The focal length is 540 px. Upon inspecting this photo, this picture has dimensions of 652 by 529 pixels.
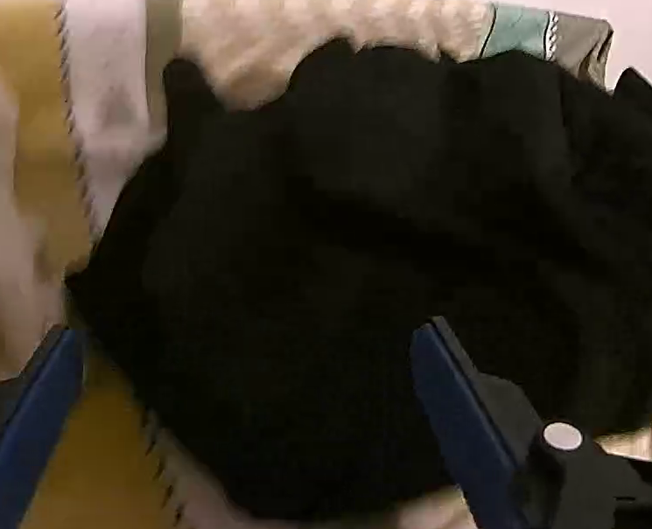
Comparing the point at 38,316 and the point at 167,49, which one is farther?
the point at 167,49

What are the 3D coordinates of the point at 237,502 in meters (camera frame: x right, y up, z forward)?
(-0.027, -0.081, 0.169)

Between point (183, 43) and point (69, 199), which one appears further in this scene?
point (183, 43)

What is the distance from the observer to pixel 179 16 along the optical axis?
0.31m

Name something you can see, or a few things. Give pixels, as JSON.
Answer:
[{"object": "black garment", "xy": [419, 254]}]

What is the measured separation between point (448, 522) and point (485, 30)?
40.8 centimetres

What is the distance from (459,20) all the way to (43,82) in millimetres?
335

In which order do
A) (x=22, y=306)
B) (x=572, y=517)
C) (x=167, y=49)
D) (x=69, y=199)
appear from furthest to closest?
(x=167, y=49), (x=69, y=199), (x=22, y=306), (x=572, y=517)

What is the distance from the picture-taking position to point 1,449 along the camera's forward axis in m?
0.07

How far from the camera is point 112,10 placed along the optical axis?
0.28 meters

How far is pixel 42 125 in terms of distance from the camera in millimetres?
256

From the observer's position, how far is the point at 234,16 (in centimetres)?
32.5

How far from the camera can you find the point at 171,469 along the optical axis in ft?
0.57

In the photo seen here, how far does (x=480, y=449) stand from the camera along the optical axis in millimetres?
84

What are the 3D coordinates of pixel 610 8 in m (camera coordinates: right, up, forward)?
(0.350, 0.283, 0.529)

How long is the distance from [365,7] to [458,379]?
349 millimetres

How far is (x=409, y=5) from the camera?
39.2 centimetres

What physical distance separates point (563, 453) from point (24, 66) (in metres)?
0.32
